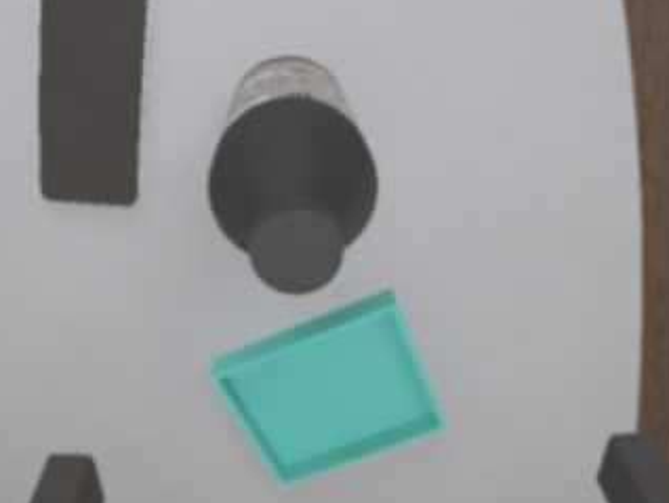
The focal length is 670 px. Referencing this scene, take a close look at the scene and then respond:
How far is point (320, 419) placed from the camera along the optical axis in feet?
1.611

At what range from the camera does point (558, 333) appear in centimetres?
47.8

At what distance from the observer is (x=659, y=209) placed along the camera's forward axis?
1.338 meters

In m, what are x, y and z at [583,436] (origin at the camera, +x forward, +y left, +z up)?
(0.523, -0.212, -0.151)

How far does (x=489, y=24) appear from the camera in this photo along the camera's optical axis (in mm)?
382

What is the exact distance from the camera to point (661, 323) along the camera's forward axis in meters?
1.461

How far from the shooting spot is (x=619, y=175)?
16.86 inches

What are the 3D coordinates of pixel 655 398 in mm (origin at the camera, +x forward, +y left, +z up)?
(1558, -826, -357)

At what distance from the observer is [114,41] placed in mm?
362

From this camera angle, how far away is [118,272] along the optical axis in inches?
17.01
